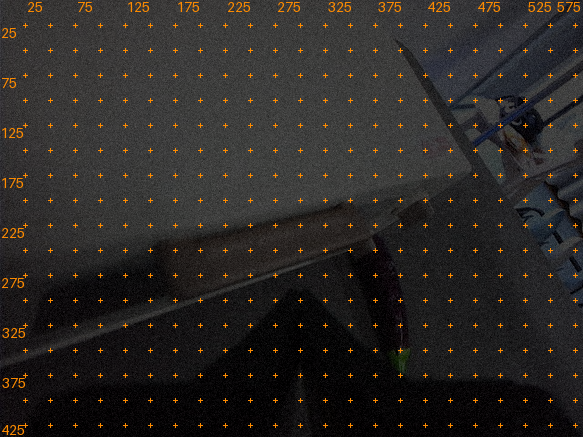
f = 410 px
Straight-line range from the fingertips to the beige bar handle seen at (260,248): 9 cm.
